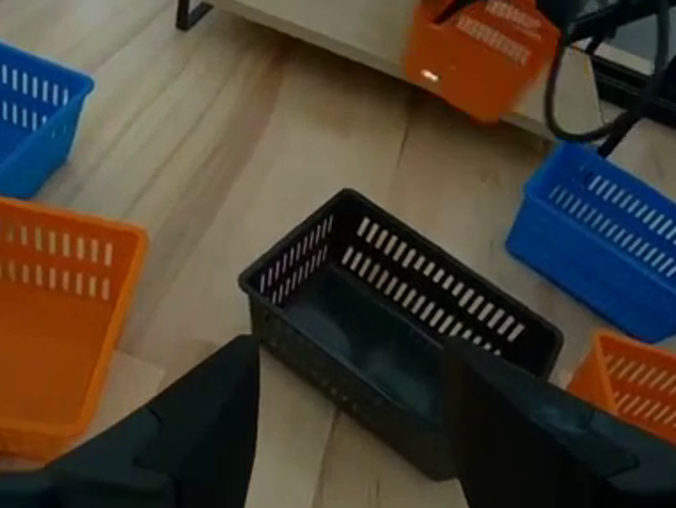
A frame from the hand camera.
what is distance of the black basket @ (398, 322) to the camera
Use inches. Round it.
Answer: 15 inches
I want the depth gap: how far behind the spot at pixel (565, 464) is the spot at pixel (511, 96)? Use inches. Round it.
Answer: 17 inches
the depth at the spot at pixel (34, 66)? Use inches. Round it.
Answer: 14 inches
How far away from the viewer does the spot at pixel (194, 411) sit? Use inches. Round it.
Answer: 3 inches
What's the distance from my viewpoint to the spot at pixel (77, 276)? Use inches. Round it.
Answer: 12 inches
